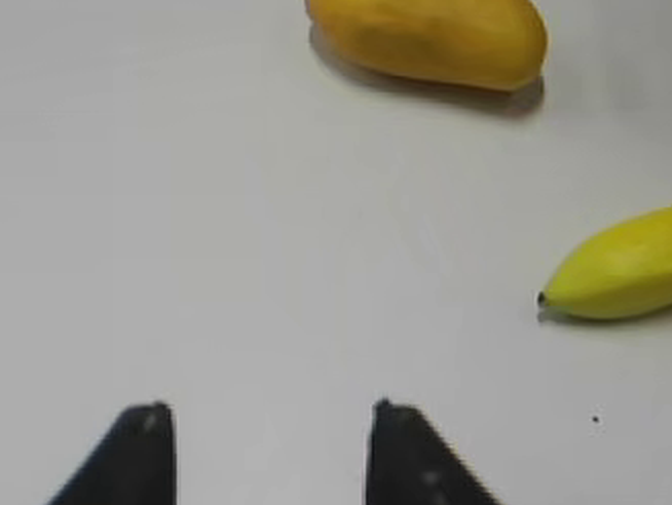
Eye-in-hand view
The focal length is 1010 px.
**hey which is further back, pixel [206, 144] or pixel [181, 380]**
Looking at pixel [206, 144] and pixel [181, 380], the one further back is pixel [206, 144].

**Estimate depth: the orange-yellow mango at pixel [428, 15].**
The picture puts the orange-yellow mango at pixel [428, 15] at a depth of 0.415 m.

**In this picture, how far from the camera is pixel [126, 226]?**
Seen from the camera, pixel [126, 226] lies at a depth of 0.404 m.

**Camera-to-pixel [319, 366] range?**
Pixel [319, 366] sits 0.369 m from the camera.

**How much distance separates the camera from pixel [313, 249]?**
The picture puts pixel [313, 249] at a depth of 0.399 m.

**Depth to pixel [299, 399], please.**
The z-distance from the camera to pixel [299, 399] is 0.360 m.

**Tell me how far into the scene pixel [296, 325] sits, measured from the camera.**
Pixel [296, 325] lies at roughly 0.378 m from the camera.

